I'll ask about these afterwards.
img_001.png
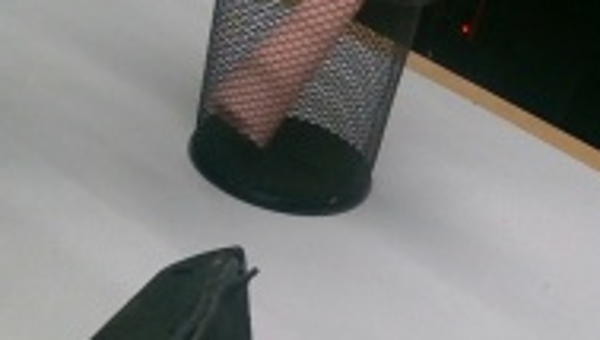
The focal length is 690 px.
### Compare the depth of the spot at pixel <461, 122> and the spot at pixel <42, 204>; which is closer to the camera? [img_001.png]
The spot at pixel <42, 204>

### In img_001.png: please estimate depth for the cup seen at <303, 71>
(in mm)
269 millimetres

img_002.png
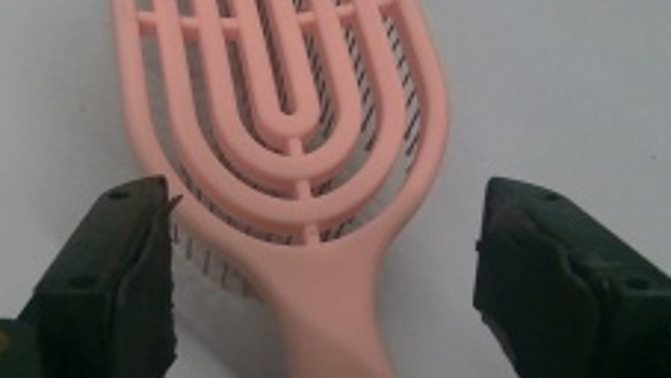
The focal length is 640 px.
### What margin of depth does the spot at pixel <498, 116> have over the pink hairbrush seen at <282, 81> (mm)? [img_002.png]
61 millimetres

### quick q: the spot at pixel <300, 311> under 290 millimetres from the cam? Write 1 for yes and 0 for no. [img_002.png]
1

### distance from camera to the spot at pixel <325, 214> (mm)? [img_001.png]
302 millimetres

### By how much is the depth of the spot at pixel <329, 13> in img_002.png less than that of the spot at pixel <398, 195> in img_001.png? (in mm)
181 millimetres

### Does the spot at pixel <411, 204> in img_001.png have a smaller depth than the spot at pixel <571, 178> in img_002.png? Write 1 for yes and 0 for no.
0

